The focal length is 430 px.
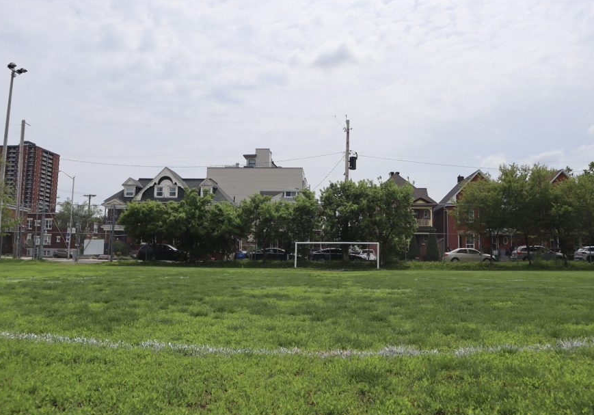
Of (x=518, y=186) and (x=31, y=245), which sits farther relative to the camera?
(x=31, y=245)

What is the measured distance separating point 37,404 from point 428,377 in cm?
322

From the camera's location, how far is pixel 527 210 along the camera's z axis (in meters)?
32.7

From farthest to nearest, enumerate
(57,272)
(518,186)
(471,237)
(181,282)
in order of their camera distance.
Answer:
(471,237), (518,186), (57,272), (181,282)

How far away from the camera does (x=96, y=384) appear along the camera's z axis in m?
3.83

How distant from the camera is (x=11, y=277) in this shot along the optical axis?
14.8 meters

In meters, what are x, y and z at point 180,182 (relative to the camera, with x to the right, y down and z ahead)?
(-14.22, -3.10, 53.33)

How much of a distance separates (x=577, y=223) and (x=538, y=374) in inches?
1333

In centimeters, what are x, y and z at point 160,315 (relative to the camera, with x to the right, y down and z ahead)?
(-218, 172, 699)

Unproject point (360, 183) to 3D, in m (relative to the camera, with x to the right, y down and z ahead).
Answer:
(5.01, -1.88, 33.80)

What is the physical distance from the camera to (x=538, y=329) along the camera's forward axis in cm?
576

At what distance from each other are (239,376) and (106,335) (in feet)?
8.26

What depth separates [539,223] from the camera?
33.1m

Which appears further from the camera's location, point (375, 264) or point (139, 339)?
point (375, 264)

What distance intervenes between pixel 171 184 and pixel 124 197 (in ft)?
25.6

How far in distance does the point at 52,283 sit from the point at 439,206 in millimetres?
48034

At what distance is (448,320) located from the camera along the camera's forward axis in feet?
21.3

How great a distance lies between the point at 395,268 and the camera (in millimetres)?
30798

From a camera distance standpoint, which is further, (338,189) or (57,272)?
(338,189)

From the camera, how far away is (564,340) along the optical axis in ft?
16.9

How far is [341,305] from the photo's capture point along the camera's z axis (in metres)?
8.13

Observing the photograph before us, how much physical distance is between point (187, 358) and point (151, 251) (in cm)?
3580

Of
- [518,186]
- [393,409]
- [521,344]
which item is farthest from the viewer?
[518,186]
